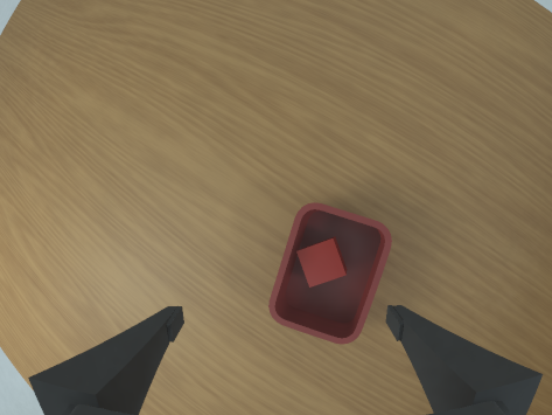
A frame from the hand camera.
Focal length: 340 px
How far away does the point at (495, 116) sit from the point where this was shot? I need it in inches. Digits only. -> 12.7
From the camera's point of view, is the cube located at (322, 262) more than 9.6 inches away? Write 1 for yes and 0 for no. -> 1
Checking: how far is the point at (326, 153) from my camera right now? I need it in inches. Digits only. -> 14.5
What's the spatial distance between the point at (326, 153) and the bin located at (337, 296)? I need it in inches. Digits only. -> 6.3
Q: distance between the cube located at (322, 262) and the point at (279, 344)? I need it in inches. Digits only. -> 4.9
